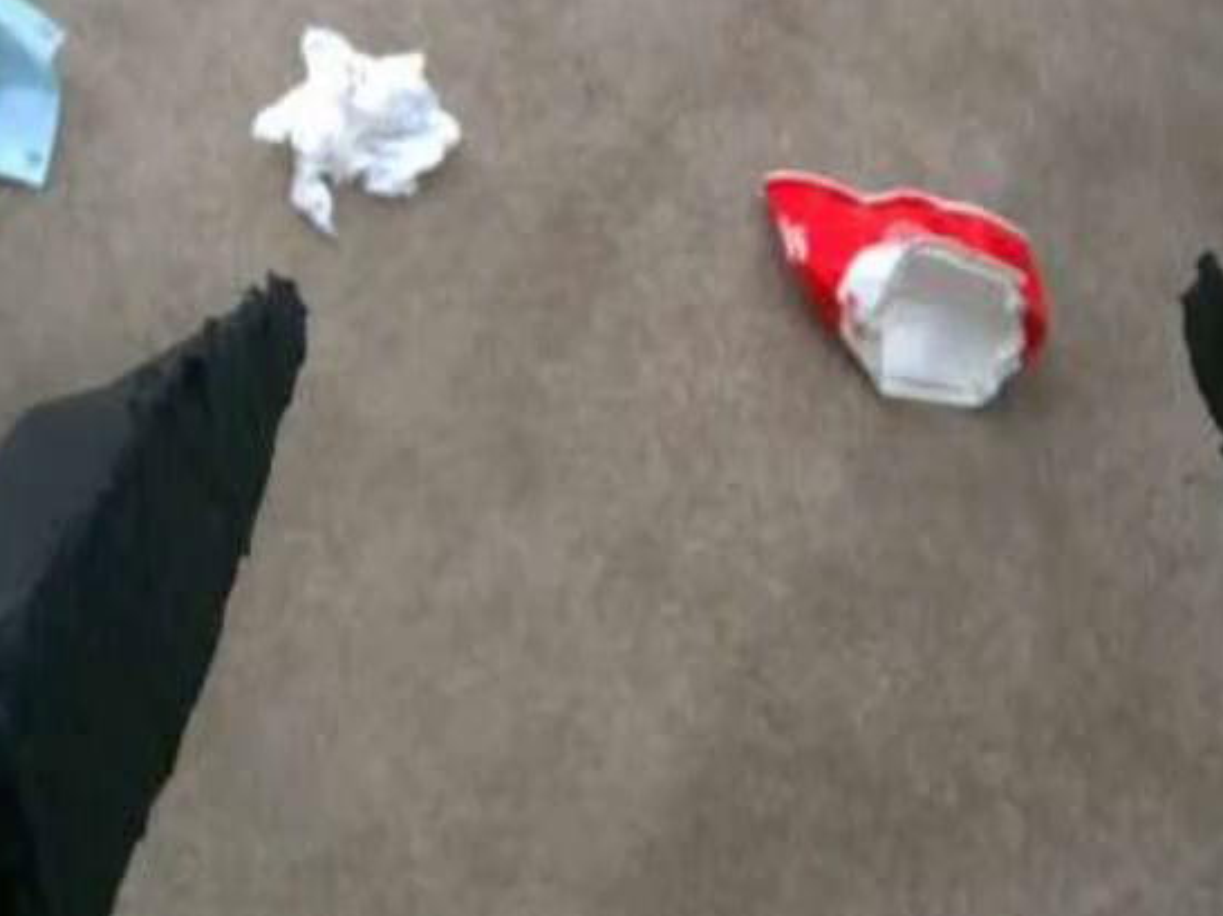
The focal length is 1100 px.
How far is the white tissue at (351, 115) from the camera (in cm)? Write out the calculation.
True size ≈ 7.5 cm
Edge pixels: (292, 149), (425, 74)
Apparent size = √((425 − 292)² + (149 − 74)²) = 153 px
Depth = focal length × true size ÷ apparent size = 1100 × 7.5 ÷ 153 = 53.9 cm
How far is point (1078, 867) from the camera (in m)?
0.495
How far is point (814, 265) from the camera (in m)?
0.592
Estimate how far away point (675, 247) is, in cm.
61.2
